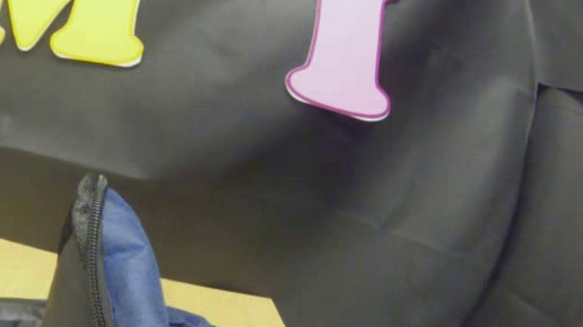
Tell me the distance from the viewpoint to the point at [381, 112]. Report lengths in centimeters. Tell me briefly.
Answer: Seen from the camera, the point at [381, 112] lies at a depth of 55.1 cm.
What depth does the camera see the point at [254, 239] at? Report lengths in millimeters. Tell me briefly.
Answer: The range from the camera to the point at [254, 239] is 579 mm.
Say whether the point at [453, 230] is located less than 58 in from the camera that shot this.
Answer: Yes.
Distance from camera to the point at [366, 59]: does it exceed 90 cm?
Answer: No.
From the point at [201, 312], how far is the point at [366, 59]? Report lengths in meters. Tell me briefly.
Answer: Going straight from the point at [201, 312] to the point at [366, 59] covers 0.502 m.
